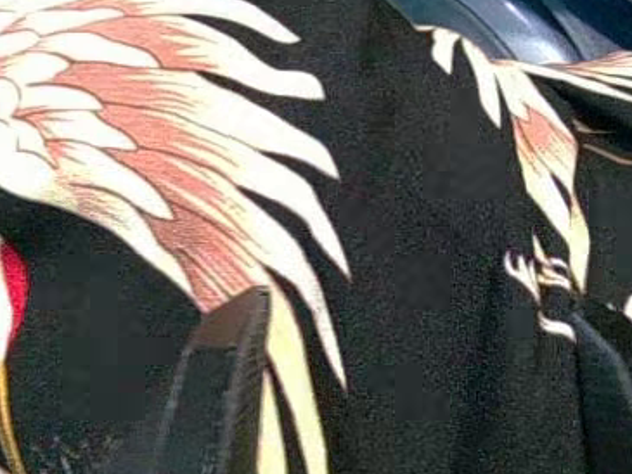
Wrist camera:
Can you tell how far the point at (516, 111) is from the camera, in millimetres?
Approximately 141 mm.
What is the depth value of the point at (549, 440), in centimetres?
Approximately 9.4 cm.
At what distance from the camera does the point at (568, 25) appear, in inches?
Approximately 15.7 in.
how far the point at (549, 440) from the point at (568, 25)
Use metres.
Approximately 0.359 m.
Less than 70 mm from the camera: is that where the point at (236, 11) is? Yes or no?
No.
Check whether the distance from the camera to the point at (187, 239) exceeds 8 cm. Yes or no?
Yes.
